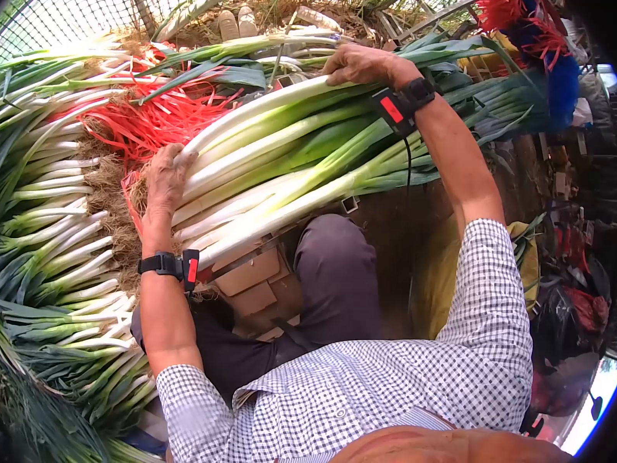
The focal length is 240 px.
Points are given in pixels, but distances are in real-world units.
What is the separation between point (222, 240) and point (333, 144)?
280mm

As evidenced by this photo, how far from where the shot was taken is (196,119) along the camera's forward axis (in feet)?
2.269

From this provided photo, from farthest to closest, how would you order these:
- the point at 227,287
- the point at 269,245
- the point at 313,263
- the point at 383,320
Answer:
the point at 383,320 > the point at 227,287 > the point at 269,245 > the point at 313,263

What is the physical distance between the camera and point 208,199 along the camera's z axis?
0.439 meters

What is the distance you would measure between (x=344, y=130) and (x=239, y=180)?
0.740ft

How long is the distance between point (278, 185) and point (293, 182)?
0.030 meters

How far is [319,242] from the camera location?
35.8 cm

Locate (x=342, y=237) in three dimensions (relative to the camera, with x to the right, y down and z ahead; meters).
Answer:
(0.051, 0.009, 0.355)

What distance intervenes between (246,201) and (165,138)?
1.704ft

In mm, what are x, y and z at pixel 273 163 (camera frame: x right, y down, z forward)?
(-66, -132, 439)

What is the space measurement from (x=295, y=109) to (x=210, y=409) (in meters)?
0.489

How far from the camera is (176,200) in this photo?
0.355 metres

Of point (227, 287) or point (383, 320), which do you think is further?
point (383, 320)

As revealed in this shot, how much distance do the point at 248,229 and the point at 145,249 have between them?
183 millimetres

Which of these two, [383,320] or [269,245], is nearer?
[269,245]

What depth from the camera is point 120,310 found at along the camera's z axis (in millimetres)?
580

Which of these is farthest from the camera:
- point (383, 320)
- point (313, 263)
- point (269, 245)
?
point (383, 320)

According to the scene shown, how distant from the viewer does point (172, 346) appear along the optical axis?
264 millimetres

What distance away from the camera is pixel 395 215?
895 mm

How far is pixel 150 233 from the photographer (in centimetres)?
31.4

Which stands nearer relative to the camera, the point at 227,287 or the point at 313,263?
the point at 313,263

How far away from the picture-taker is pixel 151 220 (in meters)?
0.318

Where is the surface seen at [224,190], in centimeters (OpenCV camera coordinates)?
(-16.4, -8.0, 43.9)
